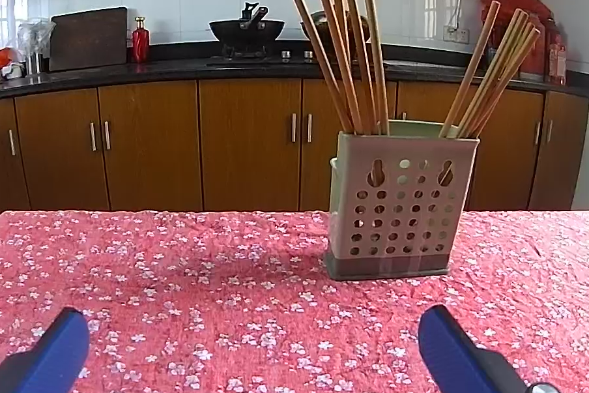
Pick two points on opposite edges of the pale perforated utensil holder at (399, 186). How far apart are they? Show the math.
Real size: about 15.3 cm
Edge pixels: (396, 277), (406, 120)
Apparent size = sqrt((406 - 396)^2 + (277 - 120)^2) = 157 px
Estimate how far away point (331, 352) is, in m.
0.279
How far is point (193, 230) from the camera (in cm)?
46.6
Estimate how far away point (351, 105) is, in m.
0.299
